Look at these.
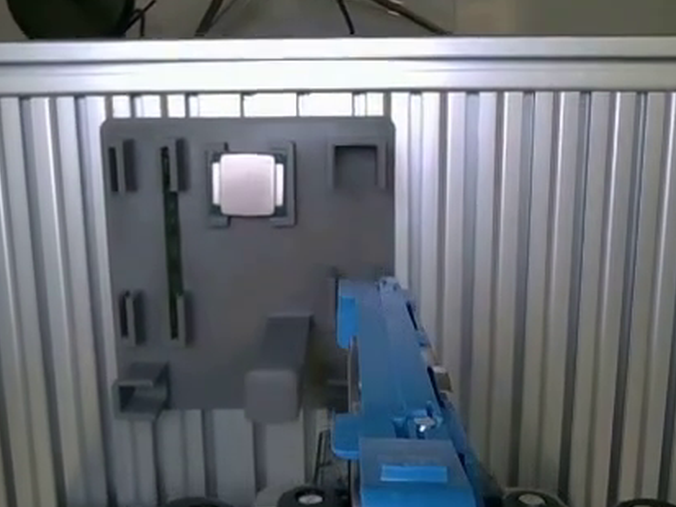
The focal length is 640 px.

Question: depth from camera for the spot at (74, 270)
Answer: The z-distance from the camera to the spot at (74, 270) is 47.1 centimetres.

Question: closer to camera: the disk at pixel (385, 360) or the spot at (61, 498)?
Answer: Comparing how far the disk at pixel (385, 360) and the spot at (61, 498) are from the camera, the nearer is the disk at pixel (385, 360).

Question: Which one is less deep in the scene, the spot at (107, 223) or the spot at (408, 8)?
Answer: Out of the spot at (107, 223) and the spot at (408, 8), closest to the camera is the spot at (107, 223).

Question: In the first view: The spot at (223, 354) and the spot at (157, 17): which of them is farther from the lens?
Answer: Seen from the camera, of the spot at (223, 354) and the spot at (157, 17) the further one is the spot at (157, 17).

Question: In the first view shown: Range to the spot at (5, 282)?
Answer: In camera coordinates, the spot at (5, 282) has a depth of 47.3 centimetres.

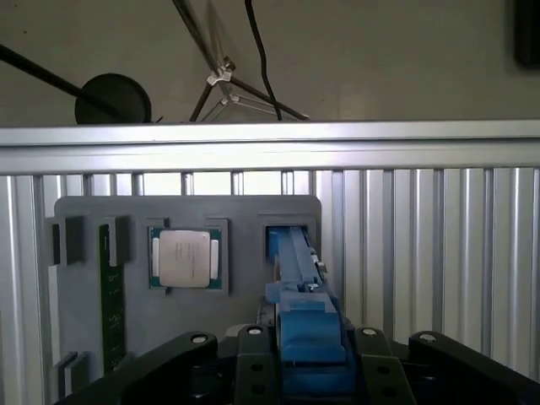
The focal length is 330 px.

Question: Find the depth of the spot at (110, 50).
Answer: Looking through the camera, the spot at (110, 50) is about 104.3 centimetres away.

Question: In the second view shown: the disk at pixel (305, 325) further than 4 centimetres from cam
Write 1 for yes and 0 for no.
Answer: 1

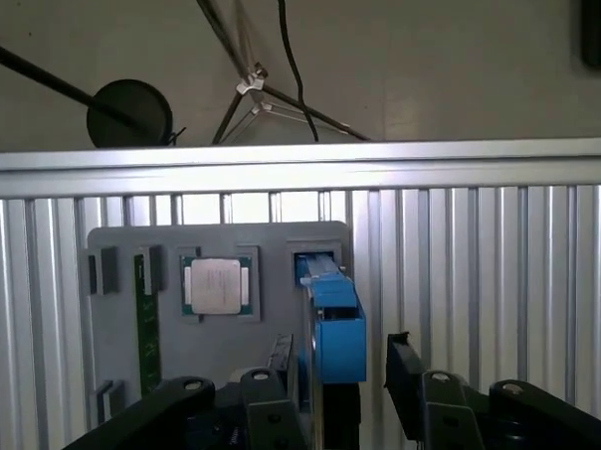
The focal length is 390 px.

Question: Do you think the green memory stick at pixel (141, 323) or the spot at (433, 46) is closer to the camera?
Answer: In the comparison between the green memory stick at pixel (141, 323) and the spot at (433, 46), the closer to the camera is the green memory stick at pixel (141, 323).

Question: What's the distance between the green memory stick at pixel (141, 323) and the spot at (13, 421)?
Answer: The distance of the green memory stick at pixel (141, 323) from the spot at (13, 421) is about 15.4 centimetres.

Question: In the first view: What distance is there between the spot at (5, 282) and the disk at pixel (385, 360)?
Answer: The estimated distance from the disk at pixel (385, 360) to the spot at (5, 282) is 40.7 centimetres.

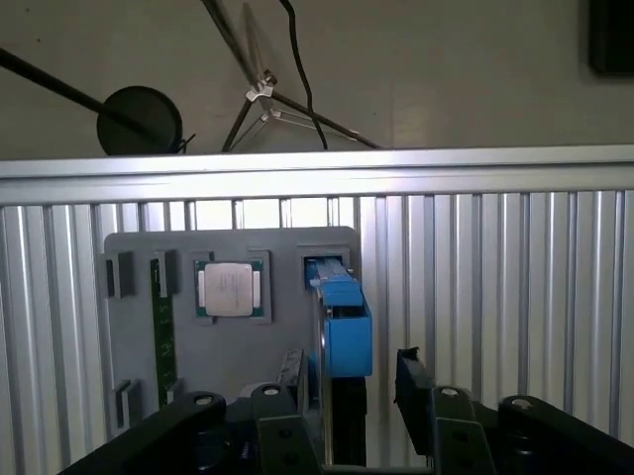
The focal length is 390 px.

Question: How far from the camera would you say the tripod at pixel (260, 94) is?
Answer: Measured from the camera, the tripod at pixel (260, 94) is 76.8 centimetres away.

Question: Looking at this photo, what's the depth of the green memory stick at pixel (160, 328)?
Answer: The green memory stick at pixel (160, 328) lies at roughly 29.9 centimetres from the camera.

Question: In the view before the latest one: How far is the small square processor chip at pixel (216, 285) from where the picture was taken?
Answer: The z-distance from the camera to the small square processor chip at pixel (216, 285) is 29.4 centimetres.

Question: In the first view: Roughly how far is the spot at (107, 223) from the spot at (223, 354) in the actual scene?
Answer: The direct distance between the spot at (107, 223) and the spot at (223, 354) works out to 12.7 centimetres.

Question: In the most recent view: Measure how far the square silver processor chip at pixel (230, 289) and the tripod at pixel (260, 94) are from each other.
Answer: The tripod at pixel (260, 94) lies at a distance from the square silver processor chip at pixel (230, 289) of about 57.1 centimetres.

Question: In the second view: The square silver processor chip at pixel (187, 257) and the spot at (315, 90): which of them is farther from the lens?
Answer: Of the square silver processor chip at pixel (187, 257) and the spot at (315, 90), the one with the larger depth is the spot at (315, 90).

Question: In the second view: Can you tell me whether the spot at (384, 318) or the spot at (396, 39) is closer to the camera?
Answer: When the spot at (384, 318) and the spot at (396, 39) are compared by distance to the camera, the closer is the spot at (384, 318).

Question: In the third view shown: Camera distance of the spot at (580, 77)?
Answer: The depth at the spot at (580, 77) is 109.9 centimetres.

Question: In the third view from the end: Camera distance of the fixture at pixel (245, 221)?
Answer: The distance between the lens and the fixture at pixel (245, 221) is 25.2 centimetres.

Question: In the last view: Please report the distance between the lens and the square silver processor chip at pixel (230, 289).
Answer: The distance between the lens and the square silver processor chip at pixel (230, 289) is 30.2 centimetres.

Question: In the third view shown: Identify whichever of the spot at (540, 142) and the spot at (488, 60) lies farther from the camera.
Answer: Of the two, the spot at (540, 142) and the spot at (488, 60), the farther is the spot at (488, 60).

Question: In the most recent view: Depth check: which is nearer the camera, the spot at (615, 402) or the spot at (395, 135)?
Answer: Between the spot at (615, 402) and the spot at (395, 135), the one more in the foreground is the spot at (615, 402).

